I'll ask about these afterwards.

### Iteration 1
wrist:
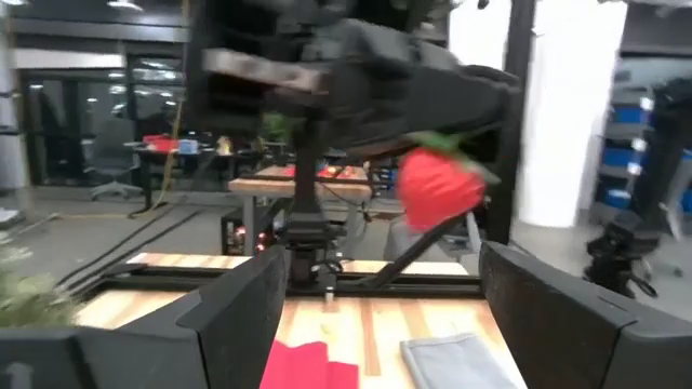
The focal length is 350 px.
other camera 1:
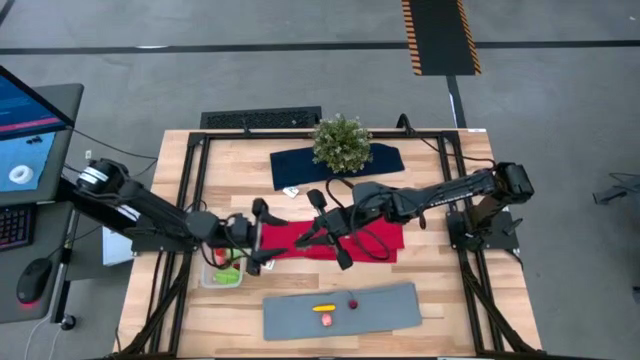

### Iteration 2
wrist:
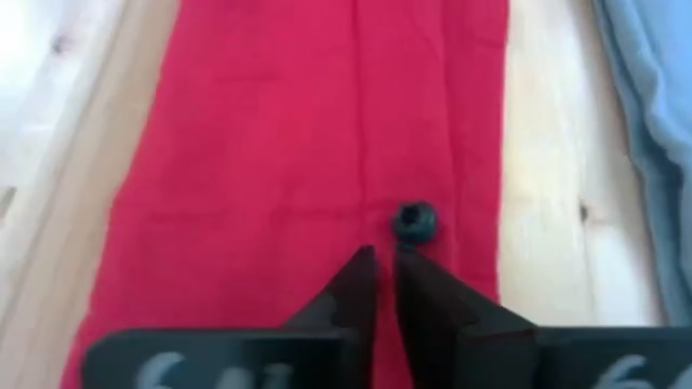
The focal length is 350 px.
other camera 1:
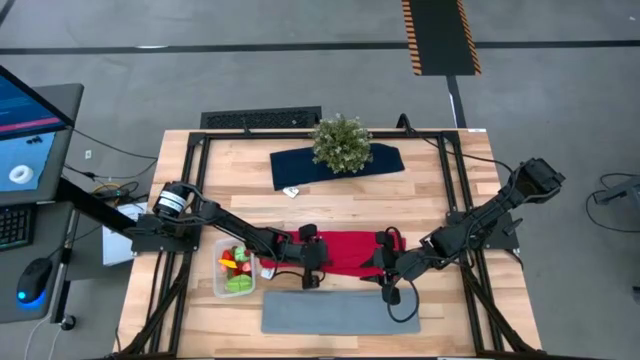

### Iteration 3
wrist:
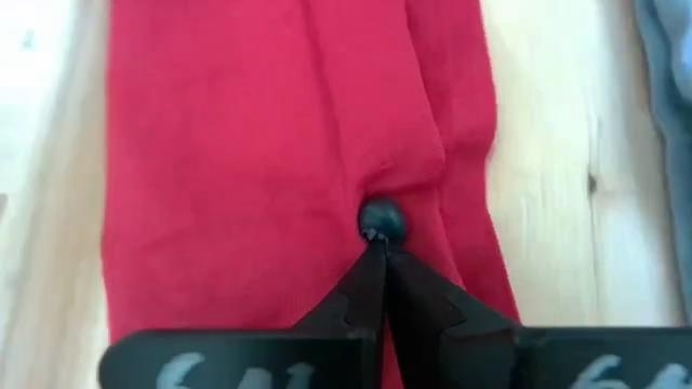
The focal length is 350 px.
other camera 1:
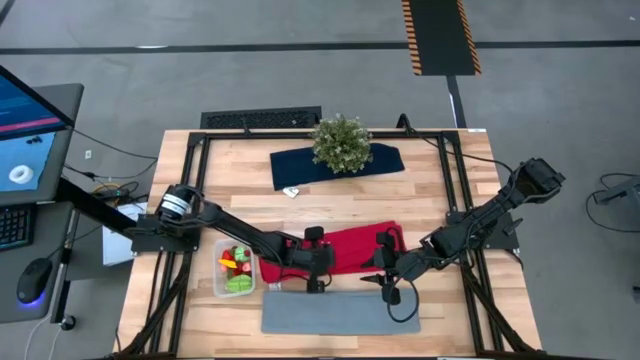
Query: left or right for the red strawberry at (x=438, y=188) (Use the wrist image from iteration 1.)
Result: Going by the photo, right.
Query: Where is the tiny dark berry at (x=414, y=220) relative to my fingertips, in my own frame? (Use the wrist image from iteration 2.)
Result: Estimate: 0.4 in right, 0.4 in up and 0.3 in forward.
